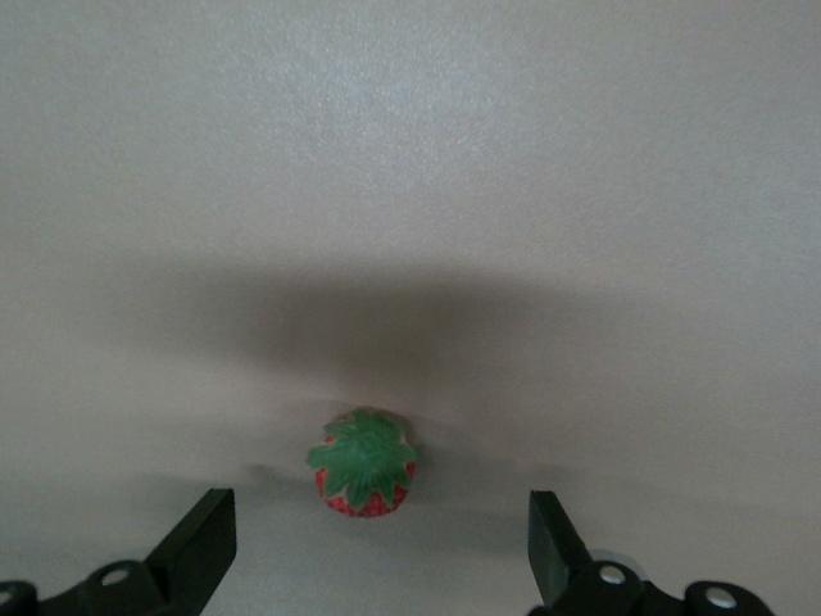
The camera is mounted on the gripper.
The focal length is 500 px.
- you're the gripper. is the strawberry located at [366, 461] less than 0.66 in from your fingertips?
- No
